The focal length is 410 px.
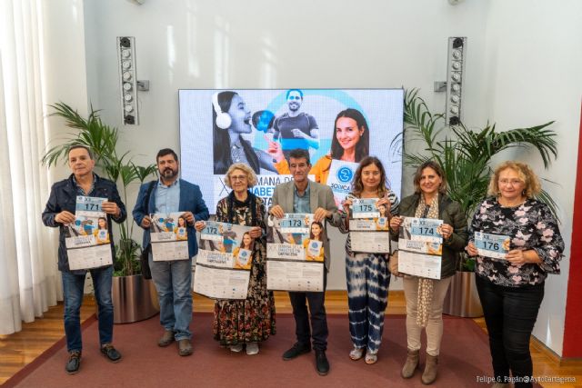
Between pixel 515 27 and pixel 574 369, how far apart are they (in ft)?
10.1

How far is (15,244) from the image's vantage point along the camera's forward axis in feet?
12.3

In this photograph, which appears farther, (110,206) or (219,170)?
(219,170)

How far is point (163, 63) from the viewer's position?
454 cm

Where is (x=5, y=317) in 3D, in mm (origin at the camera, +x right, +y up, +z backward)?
(-2503, -1082, -3572)

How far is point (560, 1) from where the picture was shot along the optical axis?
3.24m

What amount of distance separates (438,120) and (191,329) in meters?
3.43

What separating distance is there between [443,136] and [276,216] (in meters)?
2.75

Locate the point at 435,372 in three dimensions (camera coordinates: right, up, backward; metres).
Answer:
(0.98, -1.22, -2.79)

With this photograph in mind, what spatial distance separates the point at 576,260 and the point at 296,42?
335cm

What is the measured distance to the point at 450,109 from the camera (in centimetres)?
437

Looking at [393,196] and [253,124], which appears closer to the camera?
[393,196]

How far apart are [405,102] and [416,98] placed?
0.54ft

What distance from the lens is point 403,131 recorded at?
4.55 m

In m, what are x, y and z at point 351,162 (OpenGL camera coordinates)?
(0.68, 0.36, -4.61)

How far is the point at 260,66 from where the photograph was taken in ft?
14.9

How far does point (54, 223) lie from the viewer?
2820 mm

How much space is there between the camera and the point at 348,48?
4.54 meters

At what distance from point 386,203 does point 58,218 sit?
87.9 inches

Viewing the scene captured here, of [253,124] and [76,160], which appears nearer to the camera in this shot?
[76,160]

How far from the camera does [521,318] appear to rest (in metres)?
2.30
